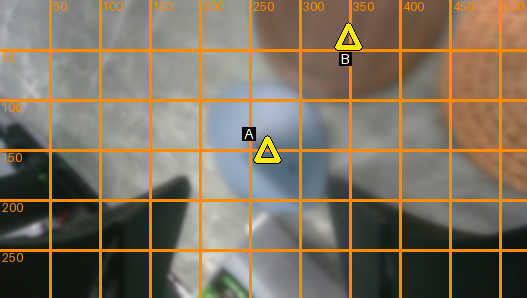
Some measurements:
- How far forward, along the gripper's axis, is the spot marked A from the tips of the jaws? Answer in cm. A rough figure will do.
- 2 centimeters
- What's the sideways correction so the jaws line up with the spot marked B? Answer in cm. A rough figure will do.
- right 4 centimeters
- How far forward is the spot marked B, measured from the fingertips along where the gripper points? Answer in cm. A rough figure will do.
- 4 centimeters
